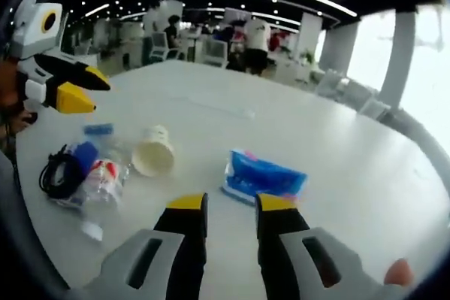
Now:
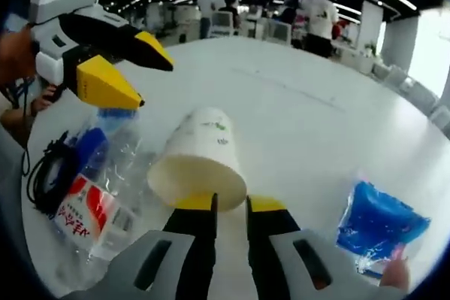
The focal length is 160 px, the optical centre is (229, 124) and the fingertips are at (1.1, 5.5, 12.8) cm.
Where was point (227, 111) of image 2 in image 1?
[165, 126]
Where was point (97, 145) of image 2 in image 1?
[91, 153]
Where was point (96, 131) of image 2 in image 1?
[87, 143]
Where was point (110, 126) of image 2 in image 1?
[95, 140]
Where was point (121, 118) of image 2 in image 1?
[101, 134]
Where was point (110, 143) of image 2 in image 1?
[99, 150]
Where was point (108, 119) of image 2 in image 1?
[92, 135]
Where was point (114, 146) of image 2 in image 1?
[102, 151]
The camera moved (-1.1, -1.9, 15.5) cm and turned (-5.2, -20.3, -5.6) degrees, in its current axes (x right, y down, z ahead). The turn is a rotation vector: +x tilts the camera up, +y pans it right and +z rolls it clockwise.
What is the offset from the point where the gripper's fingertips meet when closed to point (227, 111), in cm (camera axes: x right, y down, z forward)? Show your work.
Same point in image 1: (165, 126)
Lens distortion: small
Without the rotation = (165, 126) rotated by (5.2, 20.3, 5.6) degrees = (225, 109)
Shift in x = 225 - 227 = -2 px, too small to triangulate
Depth by eye ≈ 24.4 cm
Right of the camera = (x - centre x) × depth / focal length = (227 - 229) × 24.4 / 160 = -0.3 cm
Down from the camera = (y - centre y) × depth / focal length = (111 - 124) × 24.4 / 160 = -2.0 cm
Offset = (right, down, depth) - fingertips = (-0.3, -2.0, 24.4) - (1.1, 5.5, 12.8) = (-1.4, -7.5, 11.6) cm
Between the fingers? no
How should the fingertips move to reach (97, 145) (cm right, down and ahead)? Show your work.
Same point in image 1: (91, 153)
Lens distortion: too large to triangulate
Depth by eye ≈ 15.3 cm
Right of the camera ≈ -17.2 cm
Down from the camera ≈ 2.7 cm
Offset = (right, down, depth) - fingertips = (-17.2, 2.7, 15.3) - (1.1, 5.5, 12.8) = (-18.3, -2.8, 2.5) cm
Between the fingers? no
